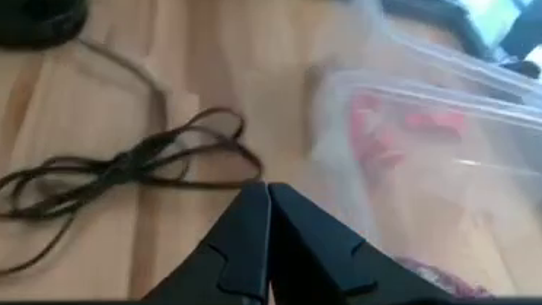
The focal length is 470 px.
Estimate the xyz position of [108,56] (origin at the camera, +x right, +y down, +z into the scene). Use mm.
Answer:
(-143, -84, 399)

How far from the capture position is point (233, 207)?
9.0cm

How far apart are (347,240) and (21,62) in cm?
36.3

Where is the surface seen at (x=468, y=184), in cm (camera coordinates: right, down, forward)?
(18.6, 2.9, 46.9)

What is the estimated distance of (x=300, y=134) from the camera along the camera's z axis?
43.1cm

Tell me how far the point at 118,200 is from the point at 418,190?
0.266 meters

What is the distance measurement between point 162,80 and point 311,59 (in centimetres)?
17.6

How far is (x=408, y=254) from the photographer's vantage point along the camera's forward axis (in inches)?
15.42

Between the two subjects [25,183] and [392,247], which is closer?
[25,183]

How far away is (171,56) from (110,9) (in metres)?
0.079

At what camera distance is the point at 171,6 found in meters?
0.475

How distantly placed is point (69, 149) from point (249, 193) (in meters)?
0.271

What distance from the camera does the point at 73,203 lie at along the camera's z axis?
0.299 metres

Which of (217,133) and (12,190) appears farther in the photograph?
(217,133)

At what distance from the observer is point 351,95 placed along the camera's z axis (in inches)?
9.84

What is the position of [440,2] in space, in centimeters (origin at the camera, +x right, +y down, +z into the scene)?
(24.5, -21.9, 69.5)

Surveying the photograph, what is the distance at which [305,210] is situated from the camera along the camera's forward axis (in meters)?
0.090

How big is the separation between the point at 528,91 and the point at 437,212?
134 millimetres

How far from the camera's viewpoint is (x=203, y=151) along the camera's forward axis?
374 millimetres

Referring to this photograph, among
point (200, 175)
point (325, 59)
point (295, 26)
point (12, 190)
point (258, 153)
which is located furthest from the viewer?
point (295, 26)

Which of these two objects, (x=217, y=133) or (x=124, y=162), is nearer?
(x=124, y=162)

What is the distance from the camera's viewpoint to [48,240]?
0.286 meters

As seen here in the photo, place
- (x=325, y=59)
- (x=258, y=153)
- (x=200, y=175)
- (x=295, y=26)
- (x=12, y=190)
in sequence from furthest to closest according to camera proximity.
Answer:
(x=295, y=26), (x=325, y=59), (x=258, y=153), (x=200, y=175), (x=12, y=190)
